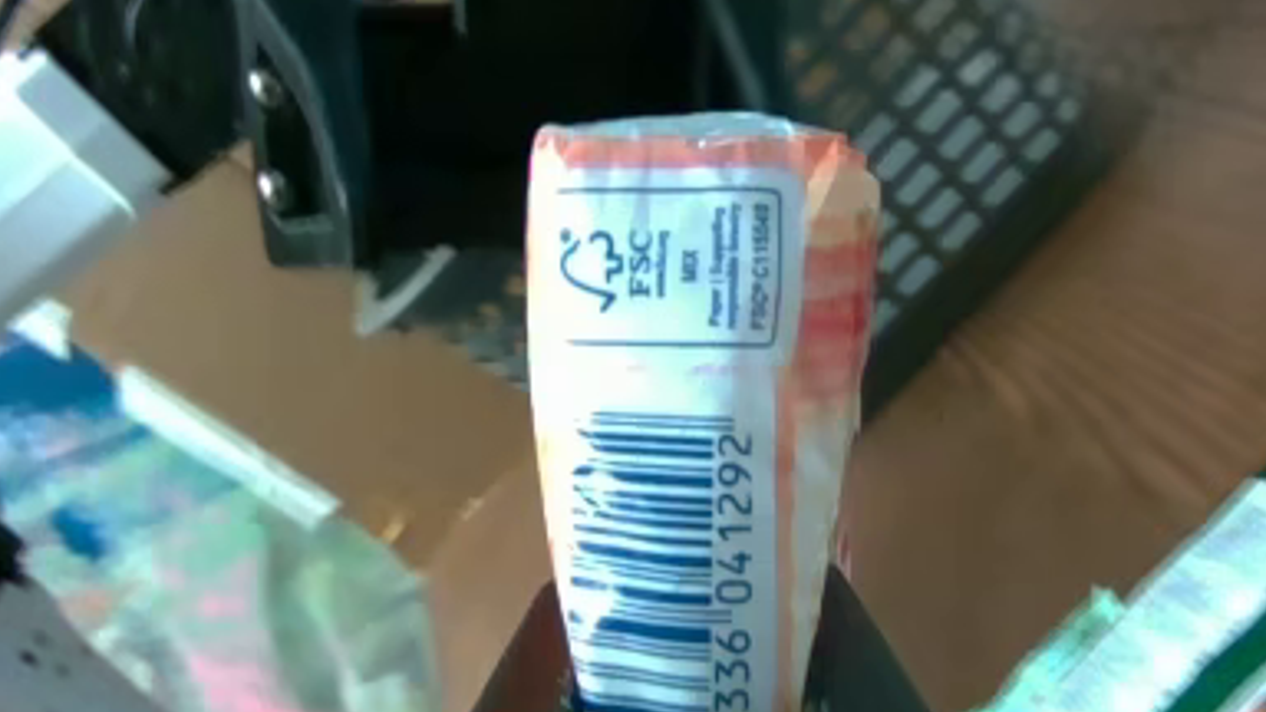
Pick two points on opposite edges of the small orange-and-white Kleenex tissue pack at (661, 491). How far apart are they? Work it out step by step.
Real span ≈ 2.0 cm
Edges: (545, 491), (839, 491)
Span in the image = 839 - 545 = 294 px
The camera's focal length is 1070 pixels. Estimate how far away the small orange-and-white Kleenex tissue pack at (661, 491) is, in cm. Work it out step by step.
Distance from the camera = focal length * real span / span in the image = 1070 * 2.0 / 294 = 7.3 cm
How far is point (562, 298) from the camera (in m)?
0.071
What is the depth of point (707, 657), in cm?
7.3
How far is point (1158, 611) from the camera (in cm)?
39.8
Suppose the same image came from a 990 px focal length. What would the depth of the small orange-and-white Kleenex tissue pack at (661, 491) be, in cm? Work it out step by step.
Distance from the camera = focal length * real span / span in the image = 990 * 2.0 / 294 = 6.7 cm
